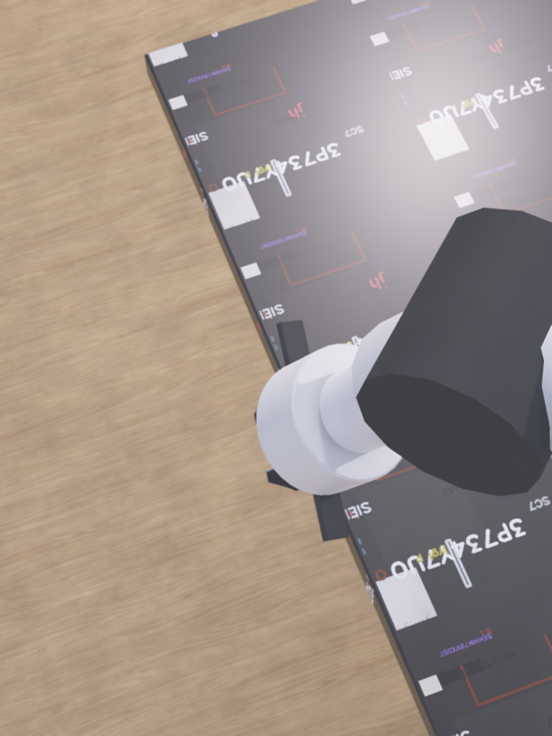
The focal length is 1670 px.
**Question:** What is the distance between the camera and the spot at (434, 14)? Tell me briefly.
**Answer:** 135 centimetres, roughly.

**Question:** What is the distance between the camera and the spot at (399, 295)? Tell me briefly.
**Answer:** 122 centimetres, roughly.

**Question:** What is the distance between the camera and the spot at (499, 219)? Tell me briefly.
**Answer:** 80 centimetres, roughly.

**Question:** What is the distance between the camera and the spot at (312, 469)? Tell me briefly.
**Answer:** 91 centimetres, roughly.

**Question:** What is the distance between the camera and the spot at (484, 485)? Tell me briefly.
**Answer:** 82 centimetres, roughly.

